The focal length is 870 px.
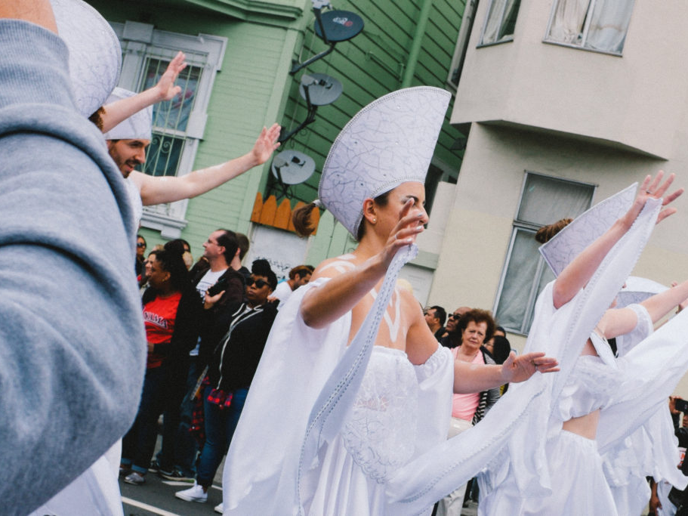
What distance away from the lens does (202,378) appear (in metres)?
7.48

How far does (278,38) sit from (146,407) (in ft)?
22.6

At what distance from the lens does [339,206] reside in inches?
141

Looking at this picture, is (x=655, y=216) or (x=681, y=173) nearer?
(x=655, y=216)

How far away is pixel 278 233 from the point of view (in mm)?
12001

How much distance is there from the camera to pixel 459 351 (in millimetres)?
7707

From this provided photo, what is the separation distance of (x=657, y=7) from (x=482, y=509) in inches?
350

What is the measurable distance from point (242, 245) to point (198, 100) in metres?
4.78

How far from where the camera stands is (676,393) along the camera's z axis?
11053mm

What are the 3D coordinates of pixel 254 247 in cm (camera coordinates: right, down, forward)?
(-125, -15, 1210)

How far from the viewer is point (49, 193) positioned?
486 millimetres

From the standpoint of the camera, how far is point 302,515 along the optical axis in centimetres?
296

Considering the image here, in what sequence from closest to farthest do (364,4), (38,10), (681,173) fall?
(38,10)
(681,173)
(364,4)

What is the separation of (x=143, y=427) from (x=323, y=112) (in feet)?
24.7

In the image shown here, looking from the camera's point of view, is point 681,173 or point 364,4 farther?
point 364,4

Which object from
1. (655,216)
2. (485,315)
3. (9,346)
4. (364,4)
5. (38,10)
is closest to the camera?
(9,346)

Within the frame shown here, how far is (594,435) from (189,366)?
413 centimetres

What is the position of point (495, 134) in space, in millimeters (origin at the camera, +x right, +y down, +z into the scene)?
(2094, -1707, 12094)

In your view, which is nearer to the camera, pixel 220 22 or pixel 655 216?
pixel 655 216

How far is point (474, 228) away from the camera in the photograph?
1196 centimetres

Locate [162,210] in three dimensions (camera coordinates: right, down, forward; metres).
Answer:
(-2.67, -0.70, 12.74)

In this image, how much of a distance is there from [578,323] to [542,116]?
25.8 feet

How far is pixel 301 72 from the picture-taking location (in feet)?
42.1
